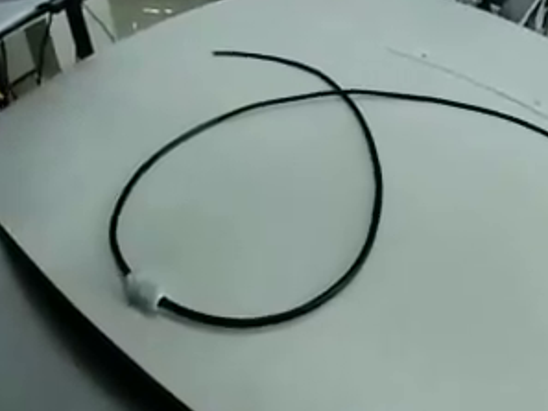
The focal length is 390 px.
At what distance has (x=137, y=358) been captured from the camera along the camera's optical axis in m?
0.23

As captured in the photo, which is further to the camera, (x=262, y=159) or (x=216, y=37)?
(x=216, y=37)

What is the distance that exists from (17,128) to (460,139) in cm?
58.1

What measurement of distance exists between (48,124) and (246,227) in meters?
0.35

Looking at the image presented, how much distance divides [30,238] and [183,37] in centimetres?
47.2

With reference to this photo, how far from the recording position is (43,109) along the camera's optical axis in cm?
49.9

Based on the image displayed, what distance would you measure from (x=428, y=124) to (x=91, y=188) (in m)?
0.37

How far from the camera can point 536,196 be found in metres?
0.34

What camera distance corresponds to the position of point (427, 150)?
0.38m

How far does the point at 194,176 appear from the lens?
14.08 inches

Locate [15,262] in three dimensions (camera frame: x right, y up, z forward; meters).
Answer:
(-0.235, -0.040, 0.296)

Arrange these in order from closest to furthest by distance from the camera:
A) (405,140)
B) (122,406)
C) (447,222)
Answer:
1. (122,406)
2. (447,222)
3. (405,140)

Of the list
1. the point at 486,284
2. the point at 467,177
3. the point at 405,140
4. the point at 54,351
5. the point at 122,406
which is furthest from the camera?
the point at 405,140

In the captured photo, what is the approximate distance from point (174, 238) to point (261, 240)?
0.228ft

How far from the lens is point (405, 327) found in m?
0.24

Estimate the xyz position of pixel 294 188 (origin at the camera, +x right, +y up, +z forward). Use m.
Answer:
(0.017, 0.015, 0.341)

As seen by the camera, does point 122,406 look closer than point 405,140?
Yes

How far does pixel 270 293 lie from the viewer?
0.865 feet

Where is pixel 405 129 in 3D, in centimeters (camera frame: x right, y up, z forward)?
(14.2, 8.7, 40.9)

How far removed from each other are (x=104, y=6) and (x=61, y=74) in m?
1.60

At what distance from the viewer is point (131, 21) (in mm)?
3234

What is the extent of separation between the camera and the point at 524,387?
0.659ft

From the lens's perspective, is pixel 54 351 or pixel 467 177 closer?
pixel 54 351
